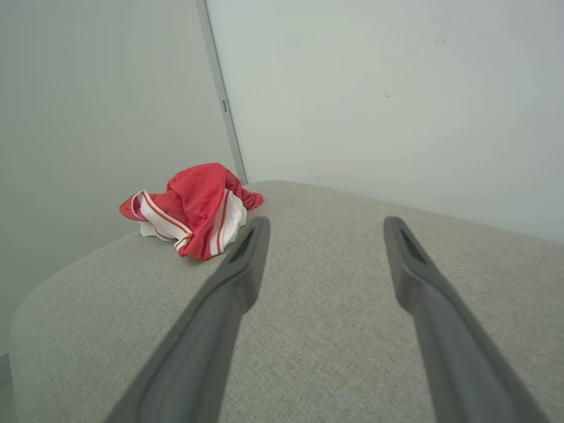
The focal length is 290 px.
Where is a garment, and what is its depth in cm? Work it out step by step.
Pixel: (194, 208)
Opposite edges: (163, 239), (221, 165)
Span in the image = √((221 − 163)² + (239 − 165)²) = 94 px
Actual span ≈ 14.2 cm
Depth = focal length × actual span ÷ span in the image = 290 × 14.2 ÷ 94 = 43.8 cm
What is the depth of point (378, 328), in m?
0.251
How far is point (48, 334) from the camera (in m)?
0.303
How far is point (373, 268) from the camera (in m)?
0.324
